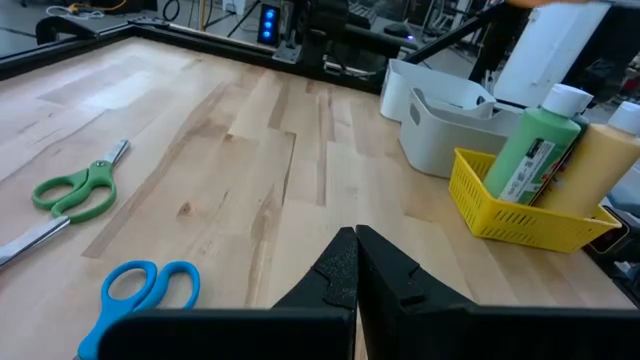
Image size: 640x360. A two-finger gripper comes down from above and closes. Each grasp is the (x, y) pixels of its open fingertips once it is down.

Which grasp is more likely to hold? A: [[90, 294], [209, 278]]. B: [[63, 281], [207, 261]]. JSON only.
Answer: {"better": "A", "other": "slips"}

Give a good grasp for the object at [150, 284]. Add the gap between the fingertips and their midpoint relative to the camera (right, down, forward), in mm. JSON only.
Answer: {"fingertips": [[70, 321], [208, 260]], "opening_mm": 86, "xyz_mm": [-117, 69, 215]}

